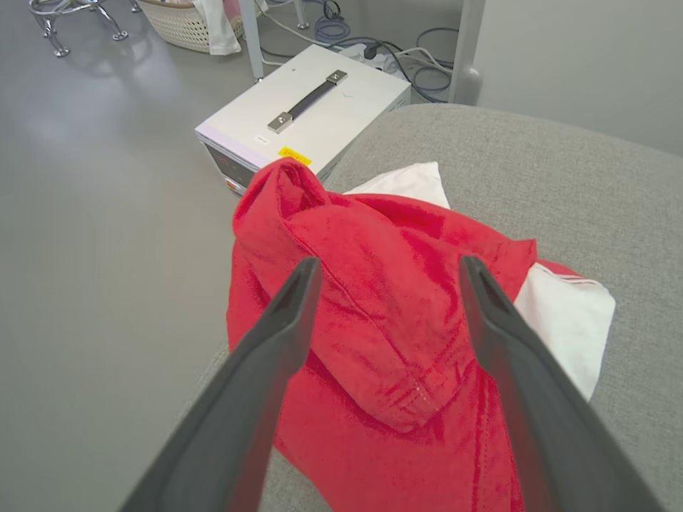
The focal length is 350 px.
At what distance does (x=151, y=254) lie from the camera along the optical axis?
0.777 meters

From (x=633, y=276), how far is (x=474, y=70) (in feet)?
1.482

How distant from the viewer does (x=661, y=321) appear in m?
0.201

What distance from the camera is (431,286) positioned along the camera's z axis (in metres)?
0.167

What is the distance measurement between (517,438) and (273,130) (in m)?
0.631

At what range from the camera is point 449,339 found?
0.526 ft

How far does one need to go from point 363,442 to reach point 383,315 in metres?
0.061

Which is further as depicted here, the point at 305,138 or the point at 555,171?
the point at 305,138

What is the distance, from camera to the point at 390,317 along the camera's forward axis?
16.8cm

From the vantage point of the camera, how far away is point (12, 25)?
4.615ft

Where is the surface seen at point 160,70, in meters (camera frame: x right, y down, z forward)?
(-0.563, -0.579, 1.106)

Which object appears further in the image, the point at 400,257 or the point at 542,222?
the point at 542,222

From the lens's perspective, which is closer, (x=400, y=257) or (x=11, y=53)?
(x=400, y=257)

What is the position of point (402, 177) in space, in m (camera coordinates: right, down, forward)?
(0.051, -0.065, 0.280)

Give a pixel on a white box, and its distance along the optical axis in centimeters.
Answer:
(305,113), 63.7 centimeters

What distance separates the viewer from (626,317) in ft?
0.676

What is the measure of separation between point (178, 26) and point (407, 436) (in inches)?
48.23

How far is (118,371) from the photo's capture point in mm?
666
